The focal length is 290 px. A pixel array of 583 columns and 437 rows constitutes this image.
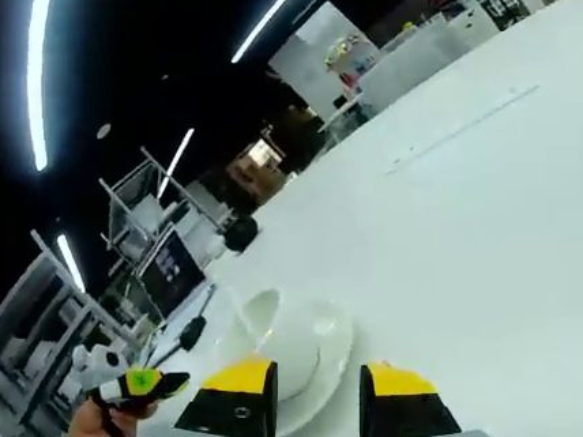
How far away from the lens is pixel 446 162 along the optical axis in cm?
31.6

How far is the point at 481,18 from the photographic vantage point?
83.57 inches

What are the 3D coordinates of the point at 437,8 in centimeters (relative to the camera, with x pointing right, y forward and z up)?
(235.8, 343.8, 362.0)

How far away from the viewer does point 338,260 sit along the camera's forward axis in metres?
0.352

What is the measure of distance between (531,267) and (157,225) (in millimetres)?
2831

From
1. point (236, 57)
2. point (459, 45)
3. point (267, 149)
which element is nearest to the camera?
point (459, 45)

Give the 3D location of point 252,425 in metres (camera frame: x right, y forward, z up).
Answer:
(-0.012, 0.065, -0.057)

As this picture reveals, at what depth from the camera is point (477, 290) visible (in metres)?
0.154

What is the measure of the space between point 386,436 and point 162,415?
0.537 metres

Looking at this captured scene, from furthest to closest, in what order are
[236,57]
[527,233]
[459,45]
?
[236,57]
[459,45]
[527,233]

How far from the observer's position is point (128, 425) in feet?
0.835

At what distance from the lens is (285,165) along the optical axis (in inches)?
219.90

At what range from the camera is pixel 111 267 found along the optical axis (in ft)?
17.882

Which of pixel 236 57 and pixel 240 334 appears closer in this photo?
pixel 240 334

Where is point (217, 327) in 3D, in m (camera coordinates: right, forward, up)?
(-0.155, 0.547, -0.221)

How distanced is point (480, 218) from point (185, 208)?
282.5cm

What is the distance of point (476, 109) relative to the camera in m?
0.352

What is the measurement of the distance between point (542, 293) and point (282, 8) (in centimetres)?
476.7

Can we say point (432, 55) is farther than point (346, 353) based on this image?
Yes

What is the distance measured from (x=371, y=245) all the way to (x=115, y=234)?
3718mm

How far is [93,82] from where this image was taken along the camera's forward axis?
1.925m

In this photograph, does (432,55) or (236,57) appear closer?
(432,55)

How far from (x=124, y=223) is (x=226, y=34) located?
8.656ft
